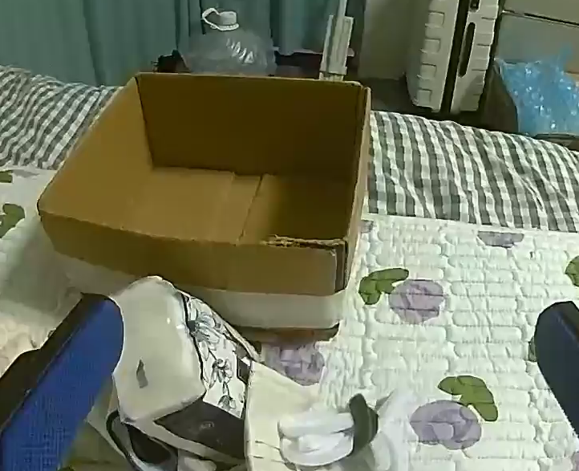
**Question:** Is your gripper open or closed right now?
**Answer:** Your gripper is open, with its two blue fingers wide apart.

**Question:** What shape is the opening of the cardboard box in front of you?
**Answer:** Roughly rectangular

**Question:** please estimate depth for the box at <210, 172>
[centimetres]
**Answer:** The camera's distance to the box at <210, 172> comes out to 49.7 centimeters.

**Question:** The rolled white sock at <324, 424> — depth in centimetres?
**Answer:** In this image, the depth of the rolled white sock at <324, 424> is roughly 28.6 centimeters.

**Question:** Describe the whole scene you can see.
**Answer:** An open, empty cardboard box sits on a white quilted cover with purple and green printed shapes, with some white and black-patterned items in front of it. Behind it are a black-and-white checked fabric, a clear plastic bottle with a white cap, a teal curtain and a white ribbed suitcase. Two blue gripper fingers show at the left and right edges.

